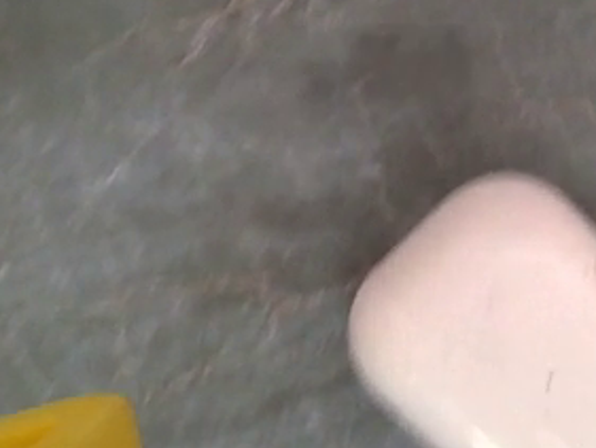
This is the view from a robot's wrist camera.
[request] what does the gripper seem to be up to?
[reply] maybe reaching for a rounded pale object
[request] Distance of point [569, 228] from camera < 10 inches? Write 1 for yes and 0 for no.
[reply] 1
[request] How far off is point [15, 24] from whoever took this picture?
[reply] 5.9 inches
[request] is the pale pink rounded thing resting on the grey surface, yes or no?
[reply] yes
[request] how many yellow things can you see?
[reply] there's just one, partly in view at the edge.
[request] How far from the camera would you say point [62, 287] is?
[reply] 6.2 inches
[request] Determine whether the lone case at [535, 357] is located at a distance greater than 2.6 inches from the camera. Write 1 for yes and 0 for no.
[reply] 1
